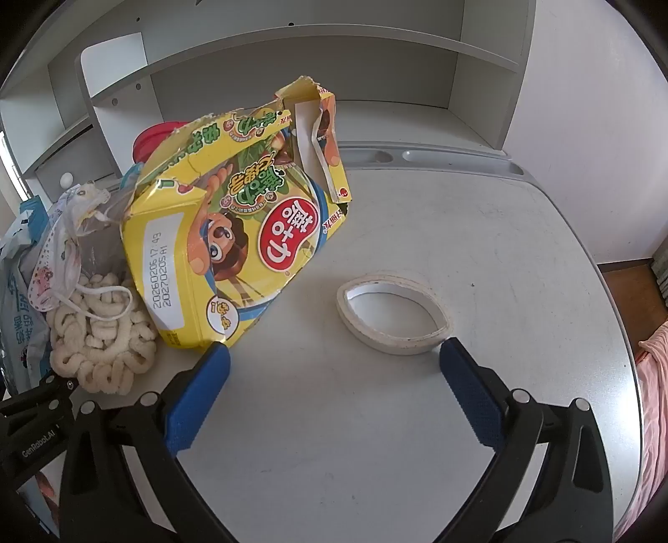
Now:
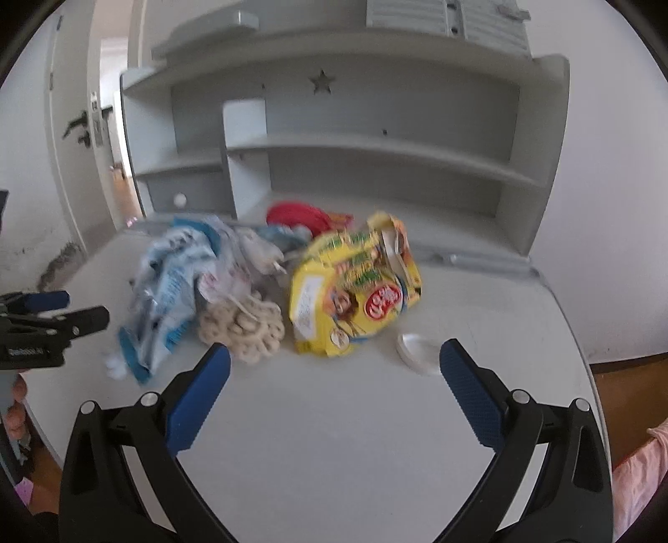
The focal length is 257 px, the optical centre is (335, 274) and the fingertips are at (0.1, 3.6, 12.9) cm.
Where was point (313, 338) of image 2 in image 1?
[180, 325]
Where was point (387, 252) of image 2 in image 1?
[298, 141]
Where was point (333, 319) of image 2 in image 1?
[207, 279]
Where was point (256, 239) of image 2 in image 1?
[91, 191]
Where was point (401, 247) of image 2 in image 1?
[322, 133]
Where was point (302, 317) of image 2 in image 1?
[157, 289]
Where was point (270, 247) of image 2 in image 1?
[98, 194]
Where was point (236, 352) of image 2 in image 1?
[99, 380]
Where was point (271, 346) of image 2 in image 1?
[143, 354]
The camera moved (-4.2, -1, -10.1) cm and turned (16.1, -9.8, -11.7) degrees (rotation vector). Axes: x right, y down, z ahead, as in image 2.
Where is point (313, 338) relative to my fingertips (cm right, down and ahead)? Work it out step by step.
Same point in image 1: (180, 325)
Lens distortion: too large to triangulate
Estimated depth ≈ 20.1 cm
Right of the camera ≈ -1.8 cm
Down from the camera ≈ 5.2 cm
From the fingertips = (right, down, depth) - fingertips = (-1.8, 5.2, 20.1) - (0.1, 3.6, 12.9) = (-1.9, 1.6, 7.2) cm
If I closed now, would that point be between the fingertips? no
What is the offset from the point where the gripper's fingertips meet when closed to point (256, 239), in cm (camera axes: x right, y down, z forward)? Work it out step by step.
Same point in image 1: (91, 191)
Lens distortion: too large to triangulate
Estimated depth ≈ 21.3 cm
Right of the camera ≈ -6.8 cm
Down from the camera ≈ -3.1 cm
From the fingertips = (right, down, depth) - fingertips = (-6.8, -3.1, 21.3) - (0.1, 3.6, 12.9) = (-6.9, -6.7, 8.4) cm
If I closed now, would that point be between the fingertips? no
